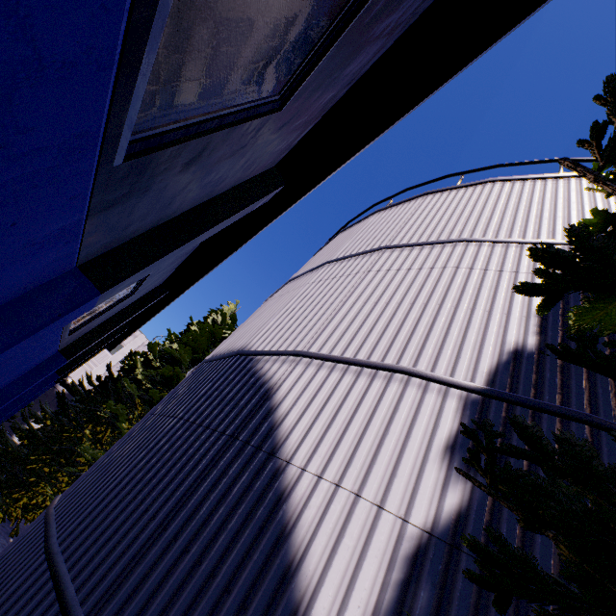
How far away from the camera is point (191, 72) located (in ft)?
8.33

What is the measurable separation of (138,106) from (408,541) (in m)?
3.65

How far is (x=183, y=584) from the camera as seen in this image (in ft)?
7.66

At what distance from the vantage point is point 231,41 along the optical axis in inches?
99.6

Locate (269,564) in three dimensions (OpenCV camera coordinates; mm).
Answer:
(-284, 1869, 2244)

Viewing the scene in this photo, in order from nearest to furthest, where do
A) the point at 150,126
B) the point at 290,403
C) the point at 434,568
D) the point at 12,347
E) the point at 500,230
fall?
1. the point at 434,568
2. the point at 150,126
3. the point at 290,403
4. the point at 12,347
5. the point at 500,230

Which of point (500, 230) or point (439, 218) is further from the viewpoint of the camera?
point (439, 218)

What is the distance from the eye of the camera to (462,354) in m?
3.31

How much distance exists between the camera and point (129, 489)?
352 centimetres

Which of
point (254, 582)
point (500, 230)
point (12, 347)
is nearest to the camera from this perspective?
point (254, 582)

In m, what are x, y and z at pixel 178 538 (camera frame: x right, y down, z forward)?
(-1.12, 1.99, 2.65)

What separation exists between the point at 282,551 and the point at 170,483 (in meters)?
1.59

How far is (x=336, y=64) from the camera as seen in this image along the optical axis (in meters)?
4.16

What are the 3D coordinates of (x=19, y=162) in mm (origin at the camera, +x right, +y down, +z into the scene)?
(-1854, -938, 1980)

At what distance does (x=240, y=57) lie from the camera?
280 centimetres

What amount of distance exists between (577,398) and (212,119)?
4.48m

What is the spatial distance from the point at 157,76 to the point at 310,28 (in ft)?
6.00

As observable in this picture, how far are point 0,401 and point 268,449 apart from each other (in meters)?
12.9

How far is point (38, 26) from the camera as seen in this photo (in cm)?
135

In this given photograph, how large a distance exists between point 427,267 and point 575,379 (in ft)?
8.40

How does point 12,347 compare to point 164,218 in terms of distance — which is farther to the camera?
point 164,218

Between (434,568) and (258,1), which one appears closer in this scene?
(434,568)

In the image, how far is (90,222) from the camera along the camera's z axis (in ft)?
11.5
